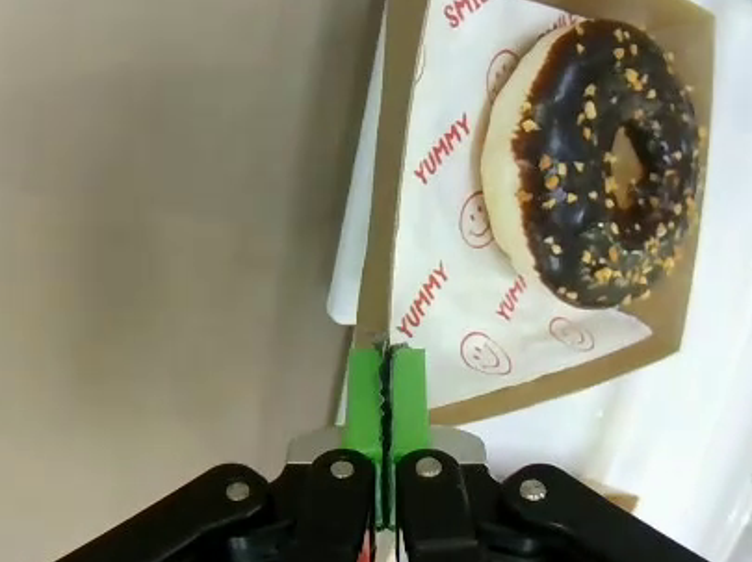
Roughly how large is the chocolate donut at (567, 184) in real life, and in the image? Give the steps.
Real size ≈ 8.2 cm
Opposite edges: (585, 307), (597, 21)
Size in the image = sqrt((597 - 585)^2 + (307 - 21)^2) = 286 px
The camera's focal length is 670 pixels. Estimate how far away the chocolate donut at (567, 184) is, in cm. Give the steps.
Depth = focal length * real size / size in the image = 670 * 8.2 / 286 = 19.2 cm
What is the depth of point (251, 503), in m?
0.09
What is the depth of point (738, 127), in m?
0.30
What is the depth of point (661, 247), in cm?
19.6
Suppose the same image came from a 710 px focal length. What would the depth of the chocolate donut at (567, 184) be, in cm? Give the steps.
Depth = focal length * real size / size in the image = 710 * 8.2 / 286 = 20.4 cm
